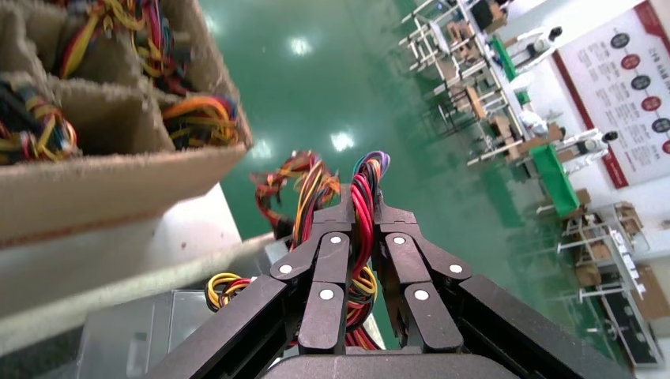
Estimate the camera's range to pixel (205, 125). Use meters. Answer in JSON. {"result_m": 0.41}
Which is further into the scene, pixel (569, 163) or pixel (317, 18)? Answer in JSON. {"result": "pixel (569, 163)"}
What depth does the camera see pixel (647, 105) at in meters? Answer in JSON. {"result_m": 5.59}
Please tell me the depth of pixel (403, 131) as seen from the camera. Use meters. Answer in JSON. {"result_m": 3.28}
Estimate the extra distance from the camera to pixel (566, 191) compared with pixel (162, 153). Use meters. Answer in JSON. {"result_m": 4.83}
Estimate, in the real 3D scene, the distance from pixel (317, 18) to pixel (569, 163). Use meters. Answer in JSON. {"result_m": 4.91}
